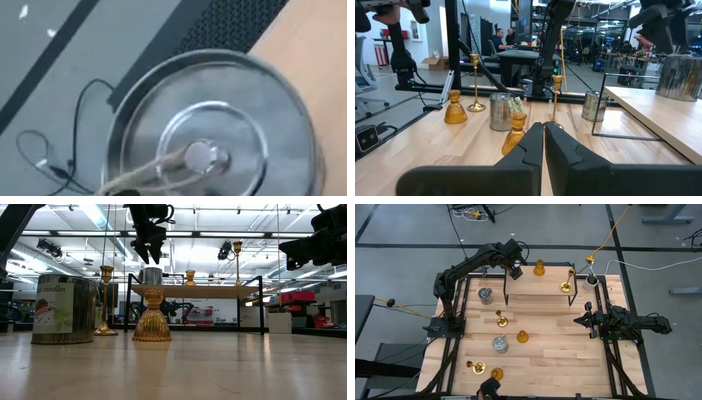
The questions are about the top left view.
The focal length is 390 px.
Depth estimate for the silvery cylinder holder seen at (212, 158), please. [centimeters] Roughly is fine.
approx. 12 cm
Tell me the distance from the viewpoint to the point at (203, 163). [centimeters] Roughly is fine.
approx. 12 cm
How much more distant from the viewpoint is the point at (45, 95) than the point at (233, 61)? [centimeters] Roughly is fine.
approx. 143 cm
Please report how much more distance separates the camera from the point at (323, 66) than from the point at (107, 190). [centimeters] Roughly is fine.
approx. 7 cm
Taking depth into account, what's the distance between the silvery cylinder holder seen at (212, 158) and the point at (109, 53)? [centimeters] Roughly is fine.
approx. 140 cm
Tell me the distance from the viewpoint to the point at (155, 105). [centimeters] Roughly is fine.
approx. 15 cm
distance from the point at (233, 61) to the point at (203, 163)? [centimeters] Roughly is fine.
approx. 4 cm
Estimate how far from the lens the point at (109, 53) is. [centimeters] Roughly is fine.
approx. 149 cm
